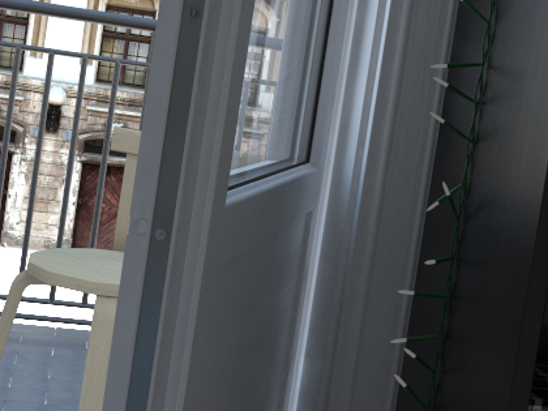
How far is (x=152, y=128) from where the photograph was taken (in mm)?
966

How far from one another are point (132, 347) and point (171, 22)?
27 centimetres

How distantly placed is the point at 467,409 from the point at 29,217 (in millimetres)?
2565

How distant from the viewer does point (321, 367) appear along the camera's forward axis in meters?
1.44

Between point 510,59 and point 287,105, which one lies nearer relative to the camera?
point 510,59

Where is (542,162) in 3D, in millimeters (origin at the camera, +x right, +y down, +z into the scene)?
(243, -39, 1040)

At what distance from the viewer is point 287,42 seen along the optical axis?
1.20 m

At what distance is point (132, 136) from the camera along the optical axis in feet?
8.99

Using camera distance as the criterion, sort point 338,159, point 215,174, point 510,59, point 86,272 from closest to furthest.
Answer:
1. point 215,174
2. point 510,59
3. point 338,159
4. point 86,272

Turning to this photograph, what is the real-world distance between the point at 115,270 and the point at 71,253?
166 mm

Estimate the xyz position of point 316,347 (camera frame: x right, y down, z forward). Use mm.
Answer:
(54, 179, 1478)

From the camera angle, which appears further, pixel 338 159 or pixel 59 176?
pixel 59 176

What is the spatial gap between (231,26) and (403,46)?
486mm

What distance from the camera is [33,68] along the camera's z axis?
2312 centimetres

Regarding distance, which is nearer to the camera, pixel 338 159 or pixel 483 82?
pixel 483 82

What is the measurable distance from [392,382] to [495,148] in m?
0.38

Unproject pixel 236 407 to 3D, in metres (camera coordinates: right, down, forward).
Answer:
(-0.04, 0.21, 1.22)

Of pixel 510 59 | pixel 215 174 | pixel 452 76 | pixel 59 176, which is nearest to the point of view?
pixel 215 174

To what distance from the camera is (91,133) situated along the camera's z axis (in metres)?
23.4

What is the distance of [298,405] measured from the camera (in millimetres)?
1545

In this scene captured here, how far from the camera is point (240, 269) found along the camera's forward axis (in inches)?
43.9

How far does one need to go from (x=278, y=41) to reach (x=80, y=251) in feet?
5.18

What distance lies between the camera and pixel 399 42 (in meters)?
1.36
